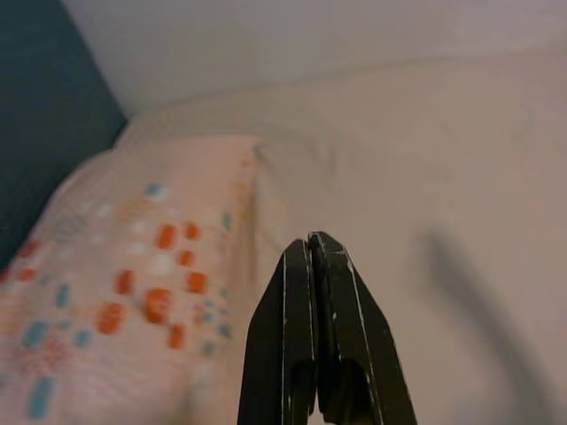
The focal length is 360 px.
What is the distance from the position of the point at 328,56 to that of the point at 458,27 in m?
0.32

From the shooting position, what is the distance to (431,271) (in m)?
0.50

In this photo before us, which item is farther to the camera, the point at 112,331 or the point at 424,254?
the point at 424,254

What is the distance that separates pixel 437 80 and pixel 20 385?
36.12 inches

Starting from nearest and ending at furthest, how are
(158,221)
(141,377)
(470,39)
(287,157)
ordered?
(141,377) → (158,221) → (287,157) → (470,39)

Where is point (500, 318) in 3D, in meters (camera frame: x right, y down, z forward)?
(0.259, 0.127, 0.440)

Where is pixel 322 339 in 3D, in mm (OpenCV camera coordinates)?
(7, 26, 74)

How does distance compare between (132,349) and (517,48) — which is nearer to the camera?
(132,349)

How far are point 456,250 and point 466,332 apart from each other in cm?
12.1

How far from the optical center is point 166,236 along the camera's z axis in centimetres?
47.8

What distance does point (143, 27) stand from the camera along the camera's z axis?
84.7 cm

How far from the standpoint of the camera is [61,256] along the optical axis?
0.48 metres

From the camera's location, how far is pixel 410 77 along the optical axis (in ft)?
2.85

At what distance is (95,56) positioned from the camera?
89.0cm

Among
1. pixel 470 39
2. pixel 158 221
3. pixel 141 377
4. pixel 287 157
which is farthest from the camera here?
pixel 470 39

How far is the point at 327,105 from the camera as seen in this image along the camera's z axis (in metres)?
0.83

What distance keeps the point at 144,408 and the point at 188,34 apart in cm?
79.3

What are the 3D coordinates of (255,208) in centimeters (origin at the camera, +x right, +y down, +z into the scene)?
(-5.3, -0.7, 65.9)

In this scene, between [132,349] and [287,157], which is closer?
[132,349]

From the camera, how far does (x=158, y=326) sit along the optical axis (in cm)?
41.2

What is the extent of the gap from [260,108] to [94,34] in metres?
0.42

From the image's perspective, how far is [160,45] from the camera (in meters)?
0.88

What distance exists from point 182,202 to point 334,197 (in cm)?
25.5
